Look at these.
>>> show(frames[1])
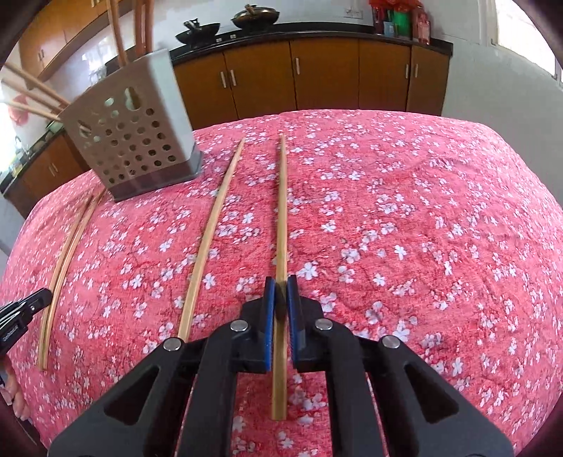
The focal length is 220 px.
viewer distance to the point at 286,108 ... 1250 millimetres
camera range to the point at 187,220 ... 180 millimetres
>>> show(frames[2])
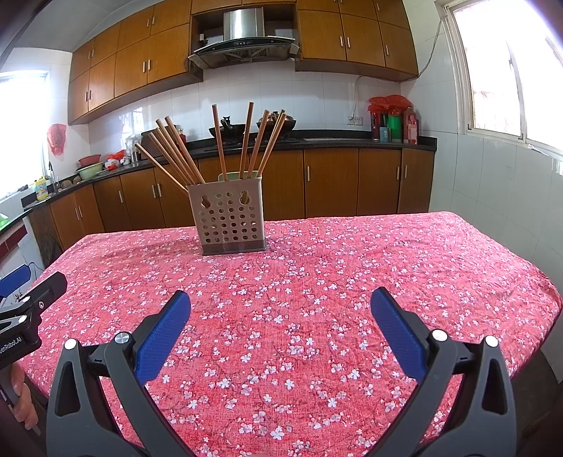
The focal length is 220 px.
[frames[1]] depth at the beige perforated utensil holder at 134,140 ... 171 millimetres
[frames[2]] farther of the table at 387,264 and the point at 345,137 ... the point at 345,137
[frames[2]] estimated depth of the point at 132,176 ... 1463 millimetres
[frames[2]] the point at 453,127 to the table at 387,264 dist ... 1673 millimetres
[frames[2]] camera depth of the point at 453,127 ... 1174 millimetres
